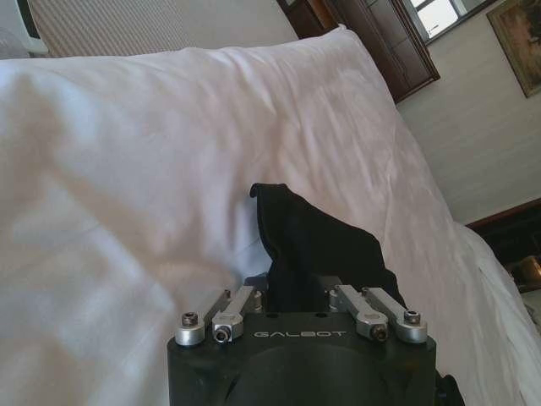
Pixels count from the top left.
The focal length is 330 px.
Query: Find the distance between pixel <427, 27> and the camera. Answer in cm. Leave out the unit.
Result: 278.9
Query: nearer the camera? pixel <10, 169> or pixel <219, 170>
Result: pixel <10, 169>
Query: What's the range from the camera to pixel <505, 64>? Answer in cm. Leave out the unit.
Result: 275.9
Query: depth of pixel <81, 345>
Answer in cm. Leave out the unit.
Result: 13.1
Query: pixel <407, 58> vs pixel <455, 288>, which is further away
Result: pixel <407, 58>
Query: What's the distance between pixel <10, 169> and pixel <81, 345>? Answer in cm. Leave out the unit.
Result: 7.7
